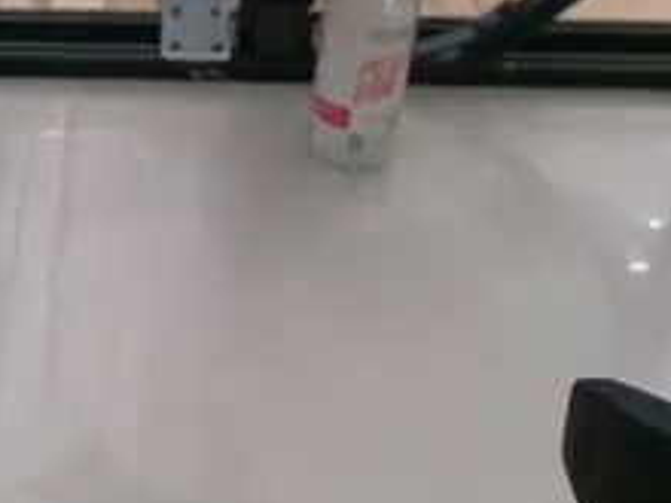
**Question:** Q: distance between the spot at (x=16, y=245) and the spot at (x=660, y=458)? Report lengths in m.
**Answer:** approximately 0.528m

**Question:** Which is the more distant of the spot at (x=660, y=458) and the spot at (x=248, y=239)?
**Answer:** the spot at (x=248, y=239)

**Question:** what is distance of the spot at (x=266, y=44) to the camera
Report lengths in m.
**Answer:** approximately 0.733m

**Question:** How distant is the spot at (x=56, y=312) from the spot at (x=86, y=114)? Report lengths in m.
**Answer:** approximately 0.204m

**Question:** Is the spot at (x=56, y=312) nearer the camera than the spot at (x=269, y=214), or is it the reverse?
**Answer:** the spot at (x=56, y=312)

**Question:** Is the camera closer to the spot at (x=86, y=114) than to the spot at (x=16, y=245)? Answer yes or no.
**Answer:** no

